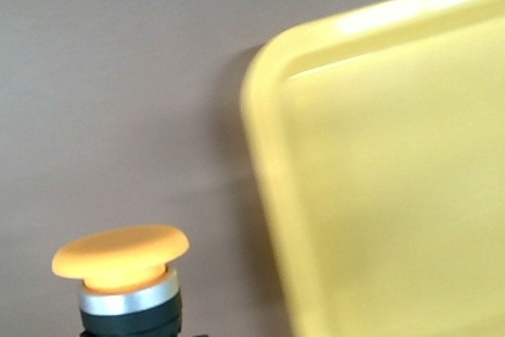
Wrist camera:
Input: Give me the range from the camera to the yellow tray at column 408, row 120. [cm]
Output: around 28.3 centimetres
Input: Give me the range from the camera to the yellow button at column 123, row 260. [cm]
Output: around 12.9 centimetres
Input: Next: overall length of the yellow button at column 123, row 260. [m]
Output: around 0.038 metres
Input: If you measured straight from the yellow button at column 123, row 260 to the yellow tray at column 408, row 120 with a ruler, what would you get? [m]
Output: around 0.227 metres
